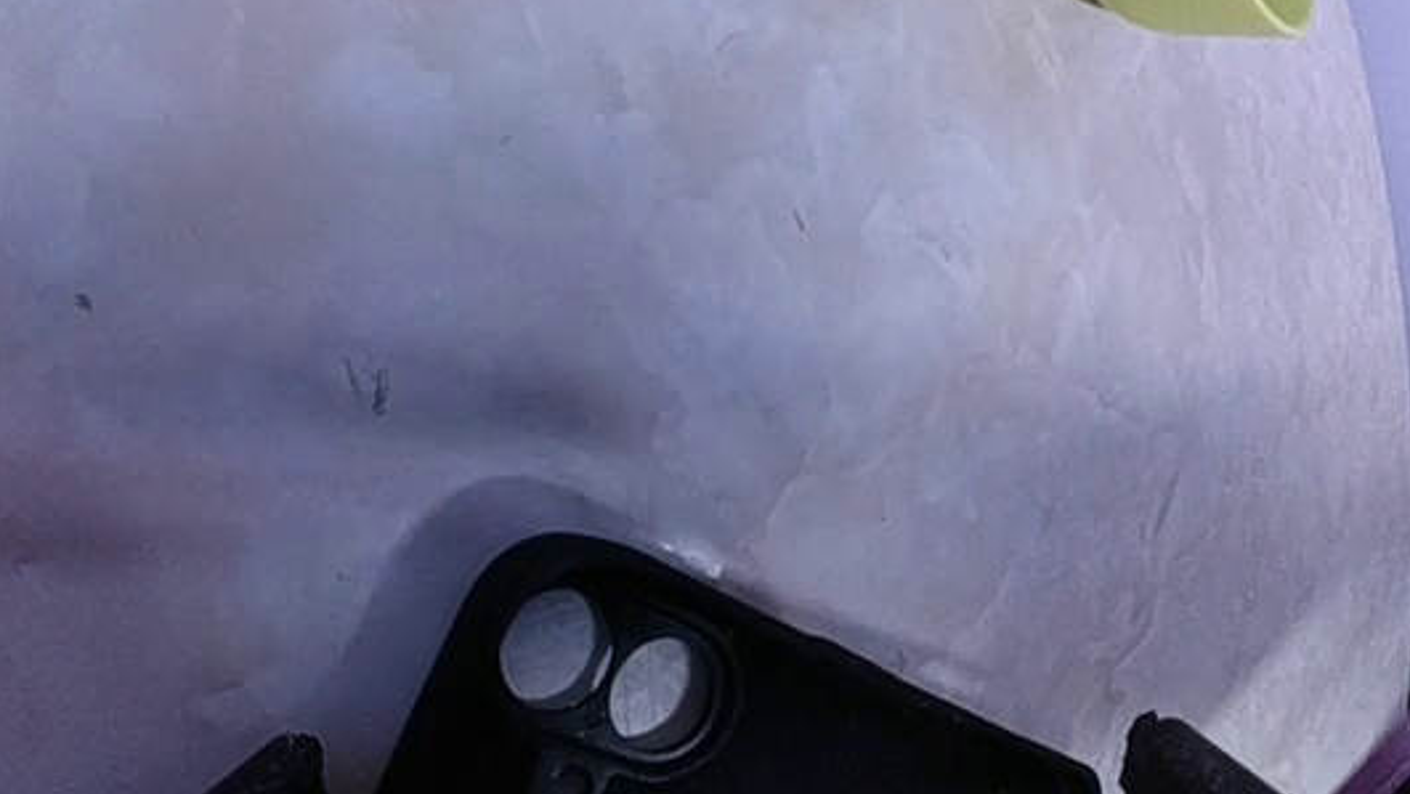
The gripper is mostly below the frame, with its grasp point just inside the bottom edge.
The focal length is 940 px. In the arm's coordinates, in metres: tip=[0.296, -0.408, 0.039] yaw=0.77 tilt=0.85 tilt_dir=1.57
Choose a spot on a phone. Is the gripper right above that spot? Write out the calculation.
Phone: pixel (643, 771)
Going straight down, the gripper lands at: (589, 730)
Error right in the picture ~ 0.009 m
Error up in the picture ~ -0.008 m
Picture right, in the arm's axes = (cos(yaw), sin(yaw)) = (cos(0.77), sin(0.77)) = (0.718, 0.696)
Picture up, in the arm's axes = (-sin(yaw), cos(yaw)) = (-0.696, 0.718)
Move = error right * picture right + error up * picture up = 0.009 * (0.718, 0.696) + (-0.008) * (-0.696, 0.718) = (0.012, 0.001) m
Target = tip + move = (0.296, -0.408) + (0.012, 0.001) = (0.308, -0.407) m
Distance to move = sqrt(0.012**2 + 0.001**2) = 0.012 m
Lined up (within 0.02 m)? 0.012 < 0.02, so yes
